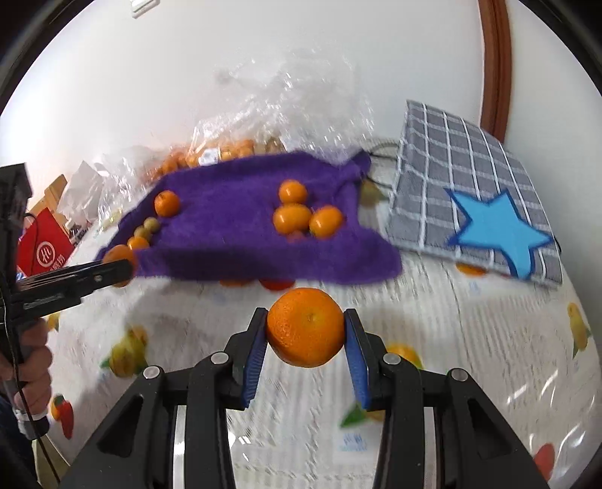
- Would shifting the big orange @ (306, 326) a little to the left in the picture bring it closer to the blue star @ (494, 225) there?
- no
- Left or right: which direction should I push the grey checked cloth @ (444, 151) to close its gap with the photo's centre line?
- left
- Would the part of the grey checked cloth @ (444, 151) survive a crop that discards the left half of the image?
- yes
